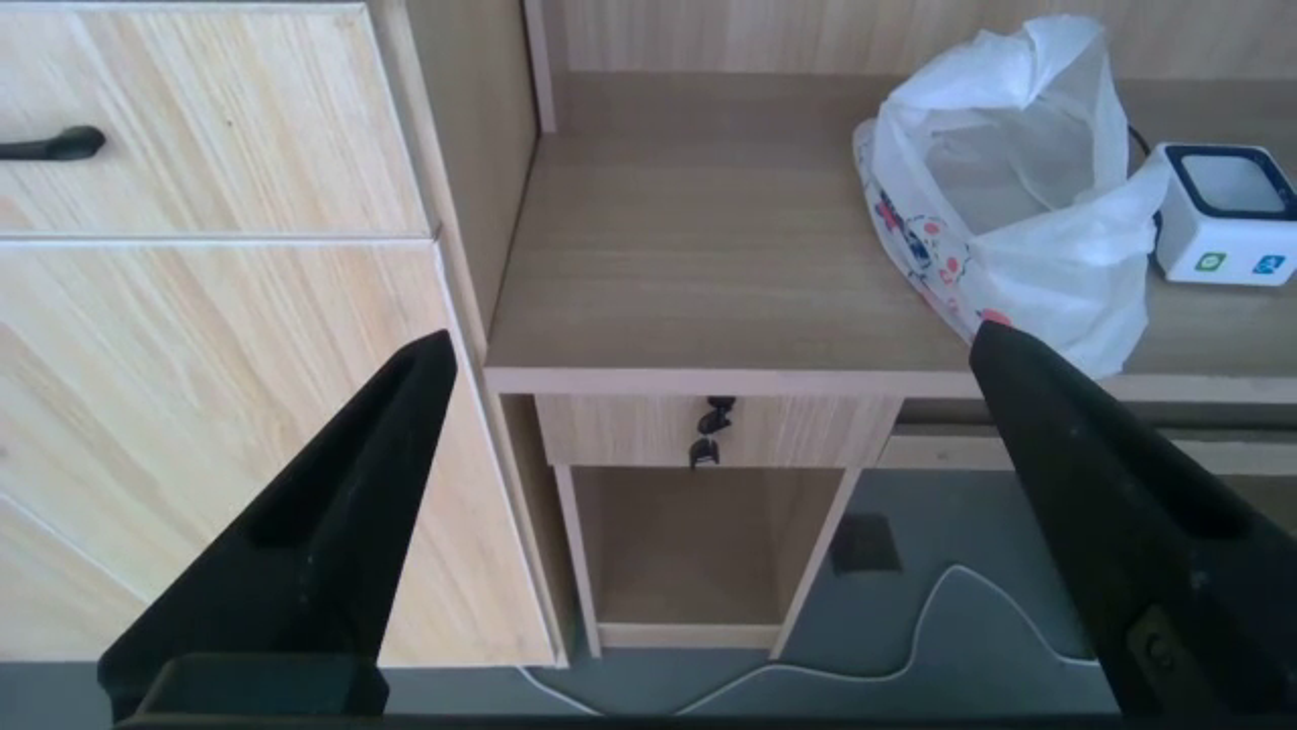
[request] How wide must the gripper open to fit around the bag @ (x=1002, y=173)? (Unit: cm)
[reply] 20.5 cm
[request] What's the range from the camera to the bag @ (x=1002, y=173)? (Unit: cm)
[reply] 61.3 cm
